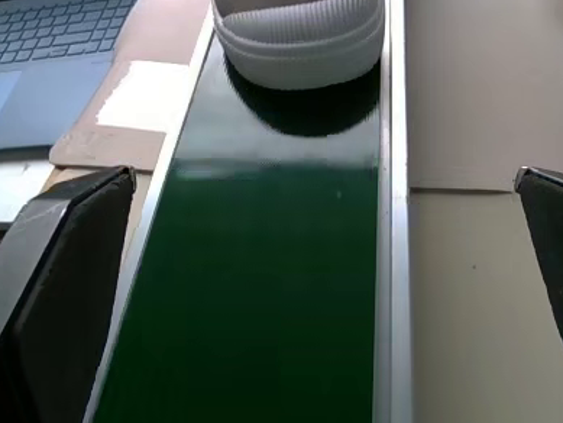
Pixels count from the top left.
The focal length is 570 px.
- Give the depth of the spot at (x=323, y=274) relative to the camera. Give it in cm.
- 17.1 centimeters
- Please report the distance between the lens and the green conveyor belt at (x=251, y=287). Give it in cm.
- 17.3 centimeters
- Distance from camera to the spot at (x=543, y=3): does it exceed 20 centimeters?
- yes
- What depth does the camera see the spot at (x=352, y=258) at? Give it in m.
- 0.174 meters
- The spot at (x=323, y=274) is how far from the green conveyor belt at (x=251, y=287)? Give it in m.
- 0.022 meters
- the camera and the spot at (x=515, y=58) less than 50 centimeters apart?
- yes
